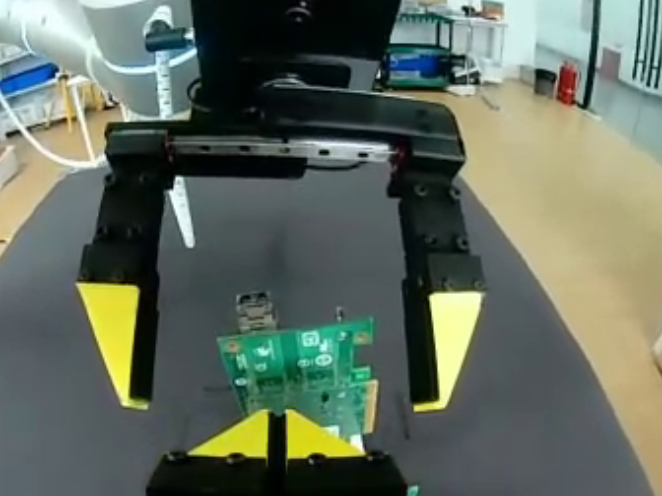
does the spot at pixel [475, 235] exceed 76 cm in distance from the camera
no
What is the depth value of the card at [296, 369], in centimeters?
Depth: 18.0 cm.
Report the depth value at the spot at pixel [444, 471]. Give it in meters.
It's about 0.249 m away.
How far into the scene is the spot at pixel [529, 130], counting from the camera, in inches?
Roughly 113.2 in.
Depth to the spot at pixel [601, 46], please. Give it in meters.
The depth is 3.348 m.
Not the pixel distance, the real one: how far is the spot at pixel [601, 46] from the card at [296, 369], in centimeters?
Around 485.3 cm.
